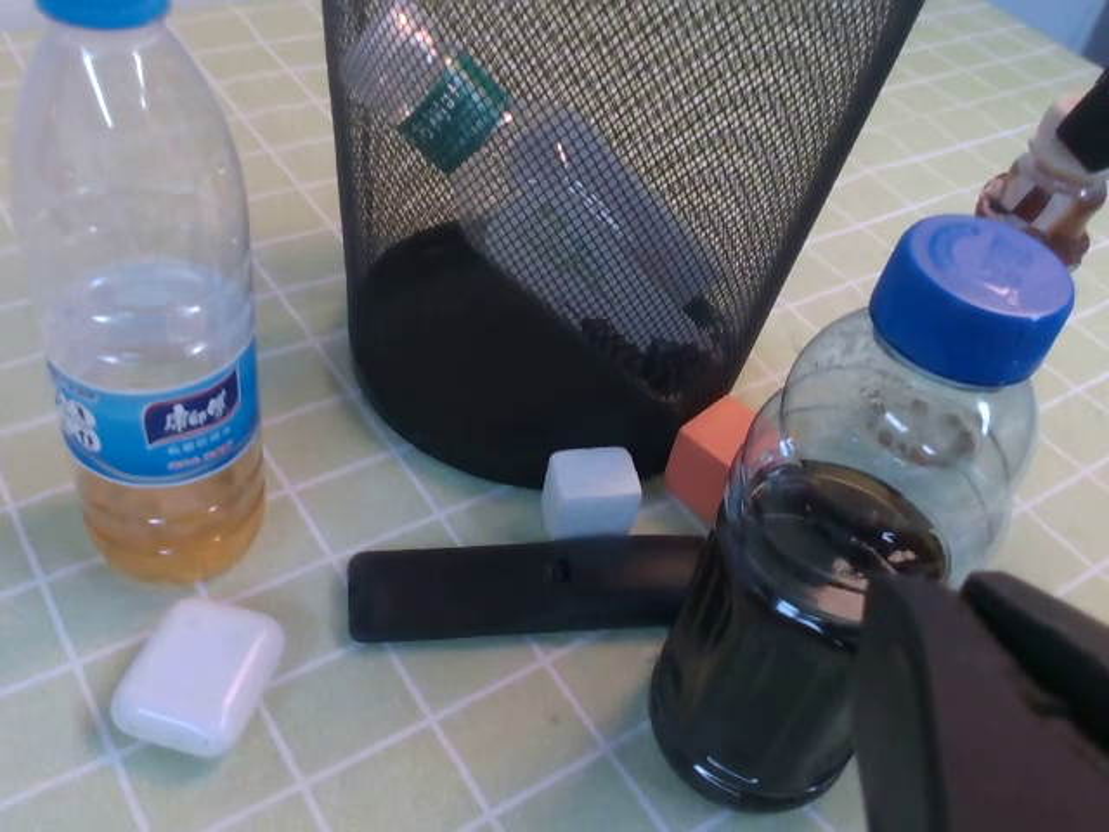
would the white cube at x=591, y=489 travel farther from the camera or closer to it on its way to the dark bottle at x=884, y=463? Closer
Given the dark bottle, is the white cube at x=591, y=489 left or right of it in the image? Left
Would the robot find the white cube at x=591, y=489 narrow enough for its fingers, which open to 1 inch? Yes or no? No
